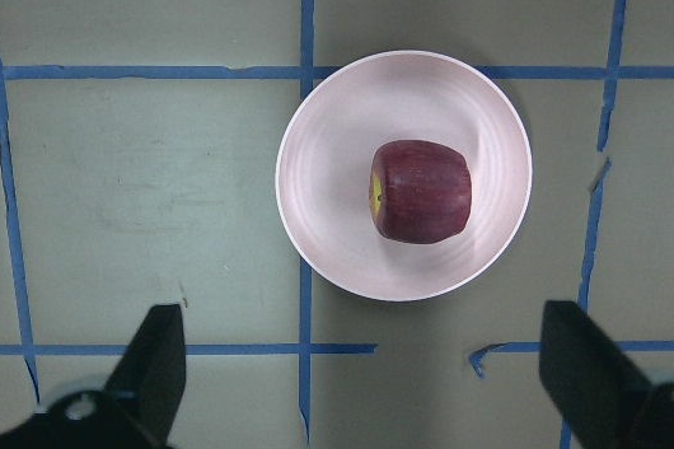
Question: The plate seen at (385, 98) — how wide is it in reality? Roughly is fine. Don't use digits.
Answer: One hundred ninety-five millimetres.

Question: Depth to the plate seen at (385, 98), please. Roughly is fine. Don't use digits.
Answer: Four hundred sixty-four millimetres.

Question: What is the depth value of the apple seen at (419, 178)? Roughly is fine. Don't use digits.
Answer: Four hundred three millimetres.

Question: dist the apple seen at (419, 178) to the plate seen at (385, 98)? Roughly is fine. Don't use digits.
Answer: Eighty-eight millimetres.

